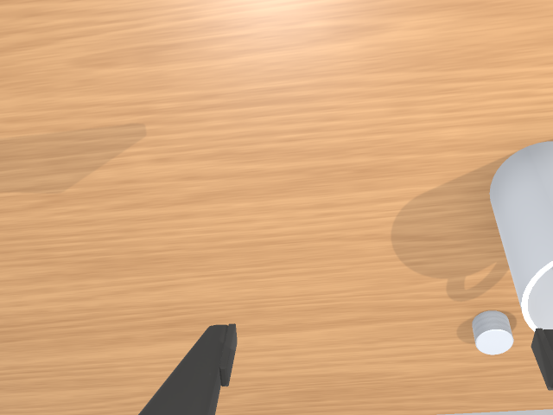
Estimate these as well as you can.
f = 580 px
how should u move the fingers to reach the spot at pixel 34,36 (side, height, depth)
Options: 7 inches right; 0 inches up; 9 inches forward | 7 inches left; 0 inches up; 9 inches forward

7 inches left; 0 inches up; 9 inches forward

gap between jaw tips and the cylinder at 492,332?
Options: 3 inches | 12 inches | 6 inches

12 inches

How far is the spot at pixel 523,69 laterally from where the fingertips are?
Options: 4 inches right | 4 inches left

4 inches right

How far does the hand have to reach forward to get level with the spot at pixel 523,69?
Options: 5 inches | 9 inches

9 inches

